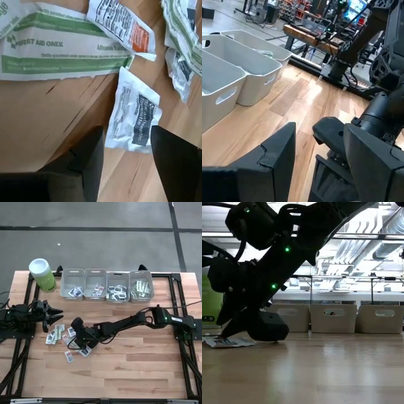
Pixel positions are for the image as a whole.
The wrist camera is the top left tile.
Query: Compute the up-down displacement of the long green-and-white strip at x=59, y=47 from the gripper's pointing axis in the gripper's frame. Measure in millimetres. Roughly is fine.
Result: up: 49
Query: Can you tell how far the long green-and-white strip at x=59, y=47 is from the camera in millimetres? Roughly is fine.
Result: 89
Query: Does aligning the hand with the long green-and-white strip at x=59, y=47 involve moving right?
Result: no
